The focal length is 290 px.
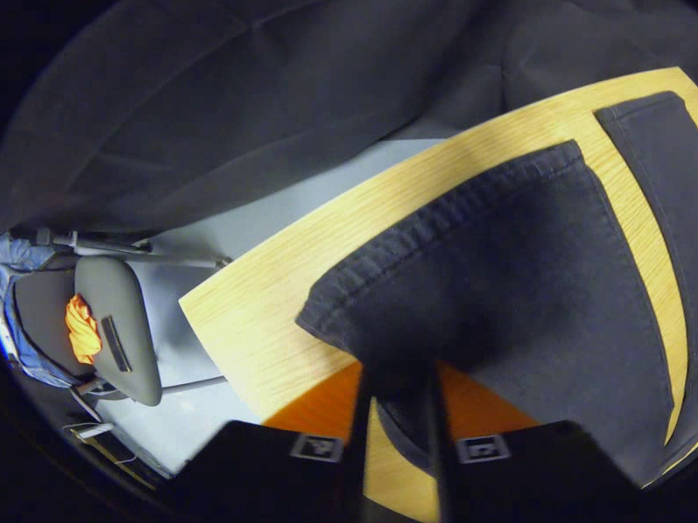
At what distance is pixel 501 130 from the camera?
126 mm

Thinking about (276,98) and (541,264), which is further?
(276,98)

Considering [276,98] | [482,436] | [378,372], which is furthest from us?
[276,98]

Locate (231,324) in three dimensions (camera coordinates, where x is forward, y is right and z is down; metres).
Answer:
(0.159, -0.074, 0.044)

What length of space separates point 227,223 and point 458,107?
3.218ft

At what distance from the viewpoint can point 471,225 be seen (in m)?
0.13

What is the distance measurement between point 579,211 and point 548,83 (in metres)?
0.72

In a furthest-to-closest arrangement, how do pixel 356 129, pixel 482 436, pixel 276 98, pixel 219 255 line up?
pixel 219 255
pixel 356 129
pixel 276 98
pixel 482 436

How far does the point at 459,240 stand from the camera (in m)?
0.13

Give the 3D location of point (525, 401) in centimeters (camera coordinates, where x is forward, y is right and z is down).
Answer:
(12.0, 9.8, 9.7)

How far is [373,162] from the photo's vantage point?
950mm

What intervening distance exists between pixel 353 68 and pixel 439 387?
2.030 feet

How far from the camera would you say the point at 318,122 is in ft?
2.06

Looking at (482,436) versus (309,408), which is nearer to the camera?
(482,436)

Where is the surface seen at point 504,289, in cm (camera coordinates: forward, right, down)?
(12.5, 7.8, 1.7)

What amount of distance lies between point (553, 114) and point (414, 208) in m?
0.12

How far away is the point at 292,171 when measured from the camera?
876mm

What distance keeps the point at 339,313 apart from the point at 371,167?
0.92 m

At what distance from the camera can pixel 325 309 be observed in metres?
0.14

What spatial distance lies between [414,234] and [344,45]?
19.96 inches

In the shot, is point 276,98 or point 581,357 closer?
point 581,357

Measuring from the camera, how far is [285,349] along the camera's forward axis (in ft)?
0.50

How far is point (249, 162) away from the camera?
0.73m
